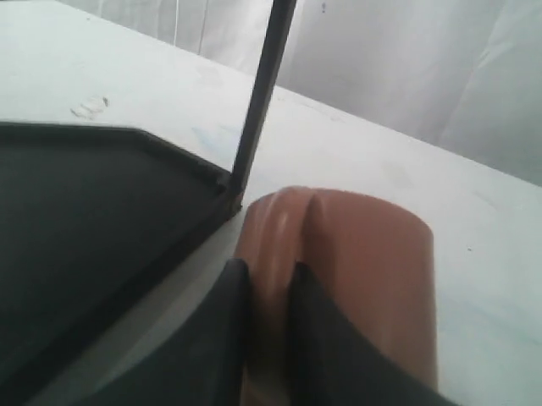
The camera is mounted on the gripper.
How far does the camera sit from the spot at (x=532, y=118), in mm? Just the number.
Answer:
546
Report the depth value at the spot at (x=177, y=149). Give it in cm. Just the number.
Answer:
33.2
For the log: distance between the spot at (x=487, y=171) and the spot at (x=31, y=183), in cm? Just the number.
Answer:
47.3
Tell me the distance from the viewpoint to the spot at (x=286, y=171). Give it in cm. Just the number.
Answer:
38.8
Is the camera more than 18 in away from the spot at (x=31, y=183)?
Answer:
no
